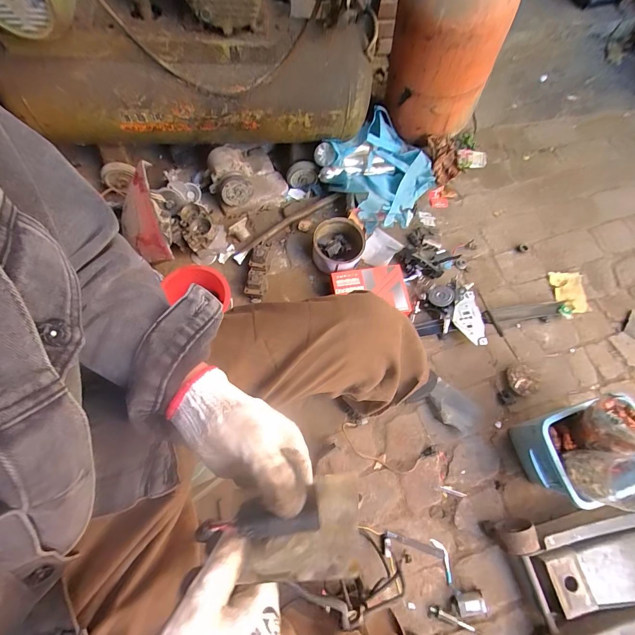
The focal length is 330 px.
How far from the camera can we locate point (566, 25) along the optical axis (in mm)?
1701

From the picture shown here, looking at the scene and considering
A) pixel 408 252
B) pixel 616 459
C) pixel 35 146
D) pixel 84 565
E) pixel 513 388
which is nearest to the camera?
pixel 35 146

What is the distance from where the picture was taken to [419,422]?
874 mm

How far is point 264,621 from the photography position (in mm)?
215

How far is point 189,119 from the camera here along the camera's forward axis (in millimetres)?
830

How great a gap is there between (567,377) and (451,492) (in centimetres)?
47.5

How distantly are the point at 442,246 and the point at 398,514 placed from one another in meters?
0.782

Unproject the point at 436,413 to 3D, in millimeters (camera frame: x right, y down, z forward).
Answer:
(321, 259, 882)

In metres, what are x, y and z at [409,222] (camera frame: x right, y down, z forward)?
(0.314, -0.325, 1.119)

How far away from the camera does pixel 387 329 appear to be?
45.8 cm

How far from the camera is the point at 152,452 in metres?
0.389

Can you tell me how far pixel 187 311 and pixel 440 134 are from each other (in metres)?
1.144

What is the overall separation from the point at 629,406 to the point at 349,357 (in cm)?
65.5

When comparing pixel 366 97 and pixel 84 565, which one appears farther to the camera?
pixel 366 97

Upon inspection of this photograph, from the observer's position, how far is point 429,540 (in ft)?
2.549

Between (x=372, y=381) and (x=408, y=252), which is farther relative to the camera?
(x=408, y=252)

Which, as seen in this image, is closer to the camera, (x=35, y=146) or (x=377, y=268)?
(x=35, y=146)

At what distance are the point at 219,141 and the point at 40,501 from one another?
993 millimetres

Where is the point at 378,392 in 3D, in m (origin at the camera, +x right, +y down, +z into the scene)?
(0.108, 0.134, 0.583)

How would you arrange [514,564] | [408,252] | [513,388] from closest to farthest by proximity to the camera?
[514,564]
[513,388]
[408,252]

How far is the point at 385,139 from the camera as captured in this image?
1102 mm

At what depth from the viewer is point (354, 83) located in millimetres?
865

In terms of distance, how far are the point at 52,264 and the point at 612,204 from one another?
63.97 inches
